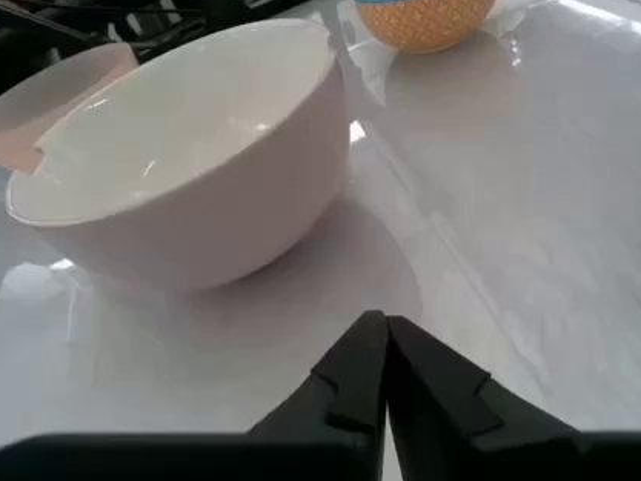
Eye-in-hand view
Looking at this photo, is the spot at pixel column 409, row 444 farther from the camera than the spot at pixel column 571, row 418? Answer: no
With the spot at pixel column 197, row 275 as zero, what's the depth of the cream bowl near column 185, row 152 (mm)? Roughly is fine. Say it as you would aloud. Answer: one hundred four millimetres
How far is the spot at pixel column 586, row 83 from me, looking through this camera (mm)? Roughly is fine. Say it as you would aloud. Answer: three hundred twenty-five millimetres
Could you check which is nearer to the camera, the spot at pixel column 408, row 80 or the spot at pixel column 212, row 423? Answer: the spot at pixel column 212, row 423
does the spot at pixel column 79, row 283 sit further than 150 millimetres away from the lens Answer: yes
